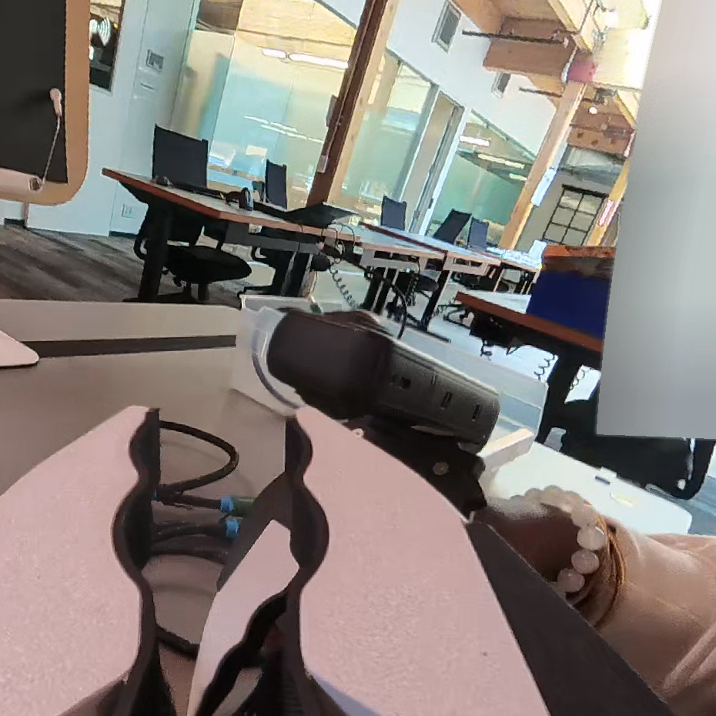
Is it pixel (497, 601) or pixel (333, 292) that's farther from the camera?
pixel (333, 292)

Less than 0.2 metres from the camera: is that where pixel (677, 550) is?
No.

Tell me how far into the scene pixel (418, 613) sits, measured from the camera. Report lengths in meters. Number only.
0.08

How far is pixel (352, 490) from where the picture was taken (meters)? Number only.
0.10

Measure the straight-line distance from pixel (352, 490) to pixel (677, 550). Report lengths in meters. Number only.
0.31

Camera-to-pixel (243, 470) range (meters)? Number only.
0.50

